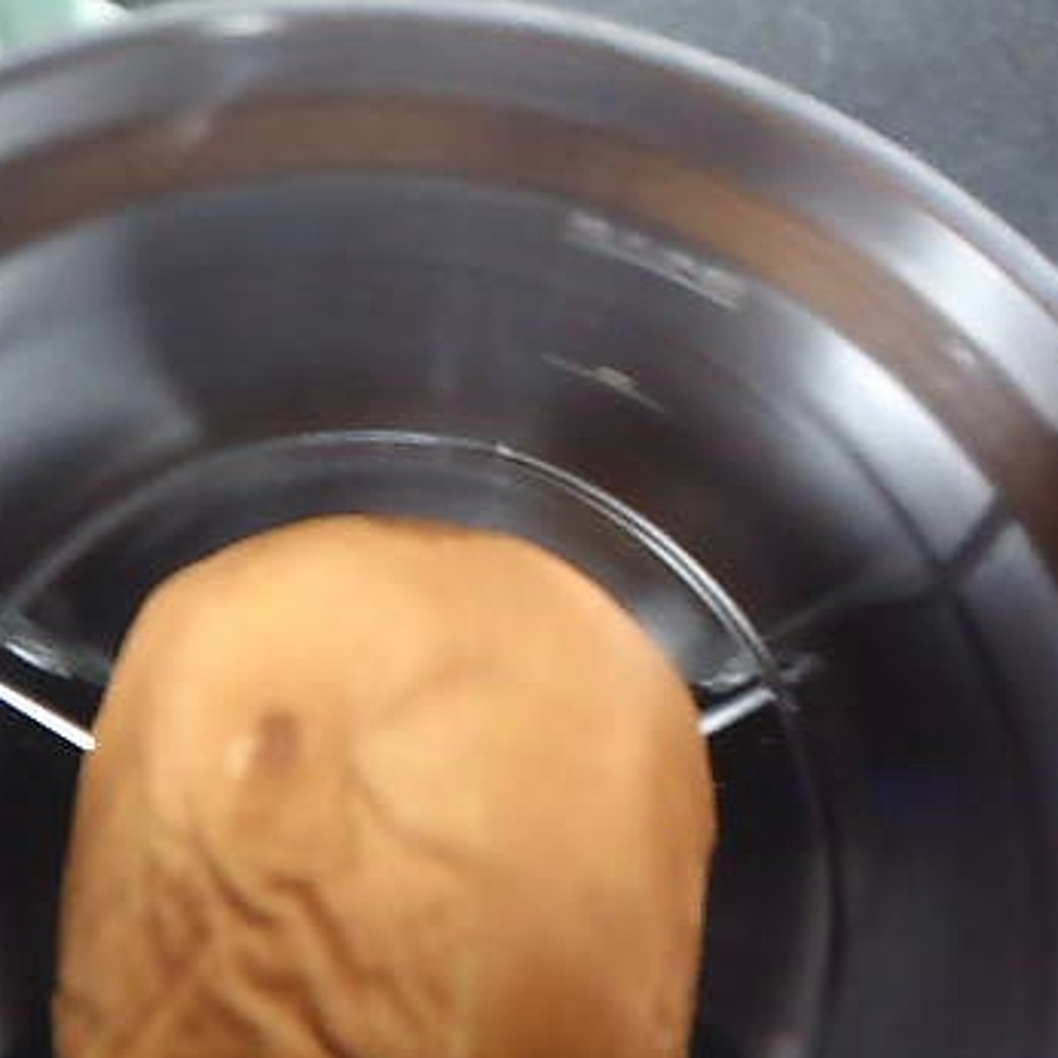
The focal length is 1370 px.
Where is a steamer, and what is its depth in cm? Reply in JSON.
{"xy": [937, 313], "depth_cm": 9.7}
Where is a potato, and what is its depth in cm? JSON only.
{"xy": [377, 973], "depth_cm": 8.3}
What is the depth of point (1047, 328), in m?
0.095
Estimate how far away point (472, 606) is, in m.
0.093
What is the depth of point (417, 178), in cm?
13.2
